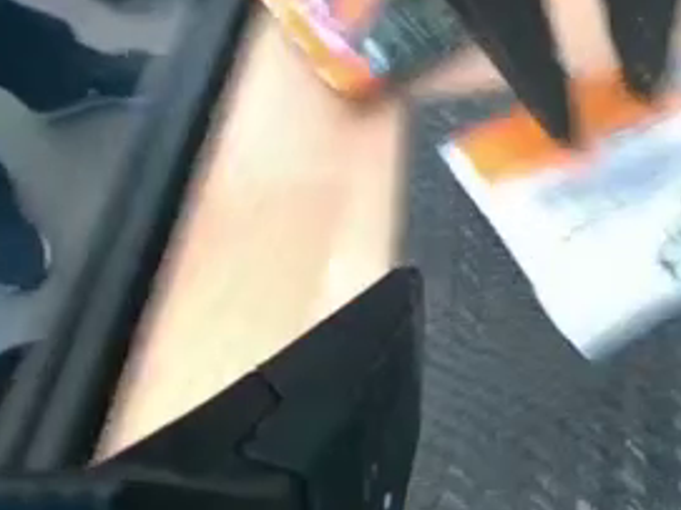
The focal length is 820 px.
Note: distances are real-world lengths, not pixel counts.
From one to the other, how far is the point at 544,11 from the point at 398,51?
0.071 m

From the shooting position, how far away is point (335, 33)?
24.5cm

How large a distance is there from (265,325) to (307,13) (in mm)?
102

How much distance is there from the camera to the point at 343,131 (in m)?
0.232

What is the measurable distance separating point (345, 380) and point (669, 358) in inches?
4.55

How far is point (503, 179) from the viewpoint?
20.3cm

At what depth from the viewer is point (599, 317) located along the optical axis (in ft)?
0.581

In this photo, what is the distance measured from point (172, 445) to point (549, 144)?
0.156 meters

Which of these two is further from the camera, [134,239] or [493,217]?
[134,239]

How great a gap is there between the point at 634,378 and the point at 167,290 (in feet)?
0.403

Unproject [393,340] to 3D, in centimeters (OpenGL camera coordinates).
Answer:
(0.6, -0.9, -8.5)

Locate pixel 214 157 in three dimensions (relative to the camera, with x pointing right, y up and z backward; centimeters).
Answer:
(-3.5, 2.9, -24.5)

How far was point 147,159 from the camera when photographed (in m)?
0.251

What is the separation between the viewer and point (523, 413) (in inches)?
6.84

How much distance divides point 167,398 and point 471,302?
7.7cm

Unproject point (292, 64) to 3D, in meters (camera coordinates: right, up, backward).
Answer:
(-0.014, 0.058, -0.253)

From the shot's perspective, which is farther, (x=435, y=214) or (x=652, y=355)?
(x=435, y=214)

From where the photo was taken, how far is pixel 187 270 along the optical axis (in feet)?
0.750

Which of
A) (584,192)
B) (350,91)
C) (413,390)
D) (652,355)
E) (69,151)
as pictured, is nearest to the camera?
(413,390)

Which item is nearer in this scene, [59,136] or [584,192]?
[584,192]

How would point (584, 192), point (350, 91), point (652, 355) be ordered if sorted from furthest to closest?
point (350, 91), point (584, 192), point (652, 355)

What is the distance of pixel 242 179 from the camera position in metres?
0.237

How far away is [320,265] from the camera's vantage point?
0.213 meters
